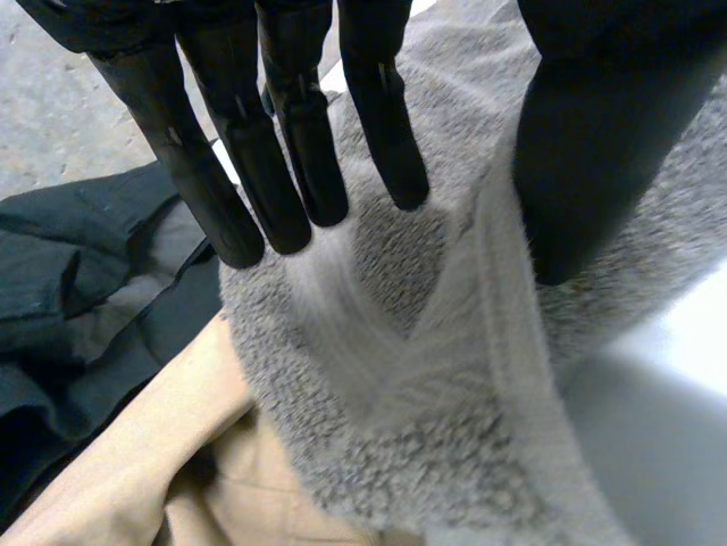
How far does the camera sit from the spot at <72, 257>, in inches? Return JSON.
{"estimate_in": 8.7}
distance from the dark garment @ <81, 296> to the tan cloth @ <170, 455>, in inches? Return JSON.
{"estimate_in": 6.6}
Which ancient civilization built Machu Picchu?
The Inca
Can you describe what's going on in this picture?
A black robotic hand with several fingers is reaching over a grey terry towel. Beside the towel are a tan cloth and a dark piece of fabric, with a speckled grey surface at the upper left. A smooth, pale surface shows at the lower right.
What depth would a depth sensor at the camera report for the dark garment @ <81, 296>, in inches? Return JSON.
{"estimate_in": 11.2}
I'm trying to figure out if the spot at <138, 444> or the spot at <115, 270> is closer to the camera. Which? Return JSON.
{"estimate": "spot at <138, 444>"}
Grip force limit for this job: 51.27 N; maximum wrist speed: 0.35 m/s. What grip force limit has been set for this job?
The grip force limit is 51.27 N.
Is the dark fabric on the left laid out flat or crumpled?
Crumpled
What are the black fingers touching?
A grey terry towel
